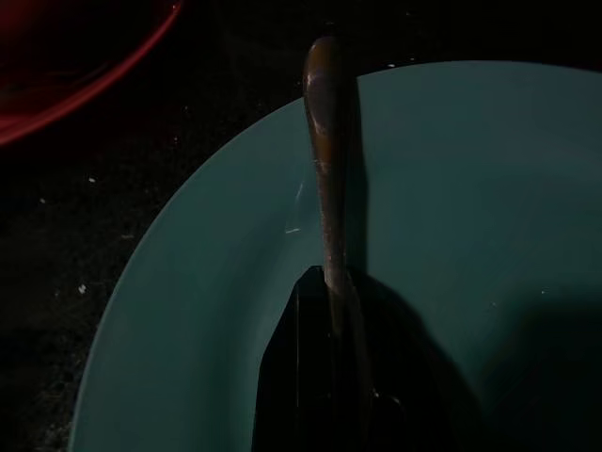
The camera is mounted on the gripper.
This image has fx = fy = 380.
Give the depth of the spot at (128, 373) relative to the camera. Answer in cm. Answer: 9.4 centimetres
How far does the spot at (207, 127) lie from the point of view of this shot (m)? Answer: 0.151 metres
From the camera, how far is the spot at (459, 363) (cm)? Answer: 10.0 centimetres
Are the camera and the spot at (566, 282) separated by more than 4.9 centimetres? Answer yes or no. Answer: yes
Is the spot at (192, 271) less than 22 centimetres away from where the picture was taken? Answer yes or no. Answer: yes
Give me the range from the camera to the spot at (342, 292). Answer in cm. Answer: 9.2 centimetres
